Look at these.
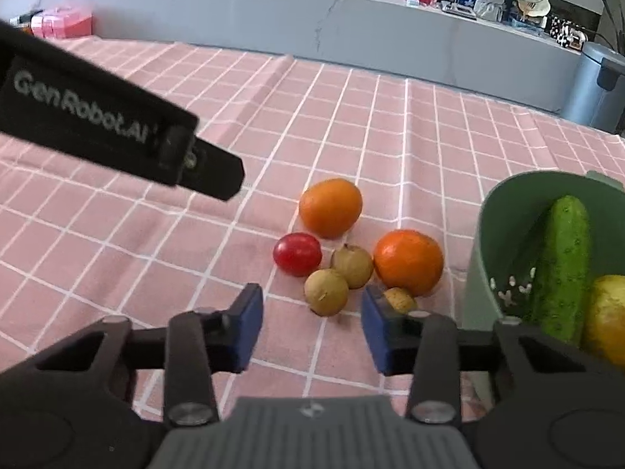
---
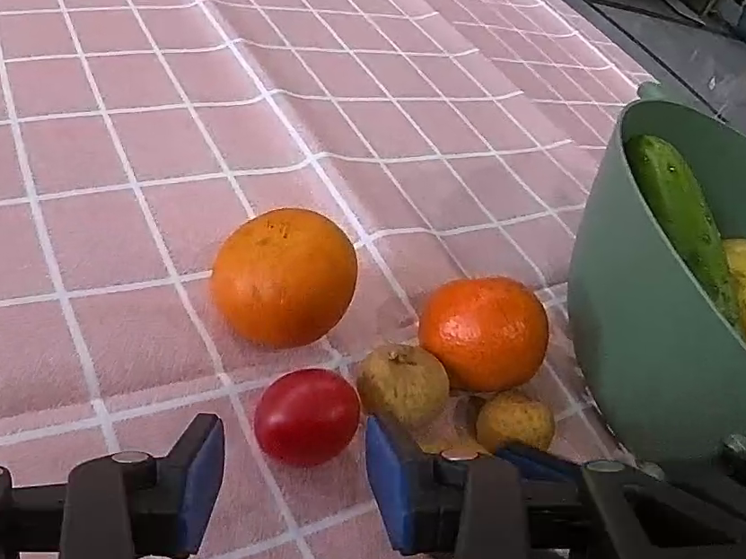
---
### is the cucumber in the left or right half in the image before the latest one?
Right

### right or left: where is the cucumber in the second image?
Right

